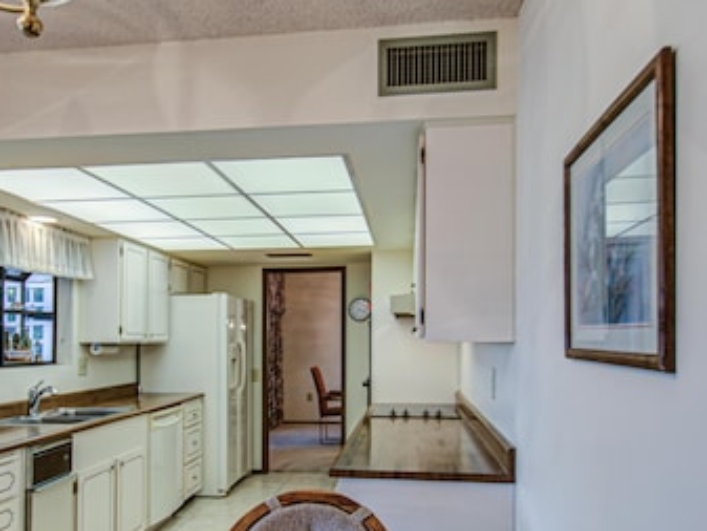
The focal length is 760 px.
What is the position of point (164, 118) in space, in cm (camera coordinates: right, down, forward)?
(-67, -52, 261)

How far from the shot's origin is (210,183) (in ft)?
11.3

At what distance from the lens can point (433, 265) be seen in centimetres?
268

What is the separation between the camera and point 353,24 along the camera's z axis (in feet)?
8.35

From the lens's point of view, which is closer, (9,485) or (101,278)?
(9,485)

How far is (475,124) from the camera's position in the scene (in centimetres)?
264

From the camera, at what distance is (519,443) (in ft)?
8.23

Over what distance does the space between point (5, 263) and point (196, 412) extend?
2.35 meters

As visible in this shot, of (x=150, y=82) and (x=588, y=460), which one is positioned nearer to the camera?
(x=588, y=460)

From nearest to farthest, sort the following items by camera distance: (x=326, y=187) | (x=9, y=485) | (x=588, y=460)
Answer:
1. (x=588, y=460)
2. (x=9, y=485)
3. (x=326, y=187)

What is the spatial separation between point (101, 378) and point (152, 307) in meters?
0.68

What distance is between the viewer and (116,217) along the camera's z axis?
4.38 metres

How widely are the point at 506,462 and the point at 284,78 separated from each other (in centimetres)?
148

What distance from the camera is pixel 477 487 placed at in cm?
254

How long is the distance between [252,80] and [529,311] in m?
1.19

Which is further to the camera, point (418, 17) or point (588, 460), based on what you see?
point (418, 17)

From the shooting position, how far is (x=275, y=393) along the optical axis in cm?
1144

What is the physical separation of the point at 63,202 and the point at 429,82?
223cm

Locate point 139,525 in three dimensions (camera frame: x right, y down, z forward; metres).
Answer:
(-1.36, 1.66, 4.65)

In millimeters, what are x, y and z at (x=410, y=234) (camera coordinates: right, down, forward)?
(363, -214, 5284)

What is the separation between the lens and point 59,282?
5.08m

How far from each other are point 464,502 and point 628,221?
154 cm

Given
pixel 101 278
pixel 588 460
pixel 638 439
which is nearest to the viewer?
pixel 638 439
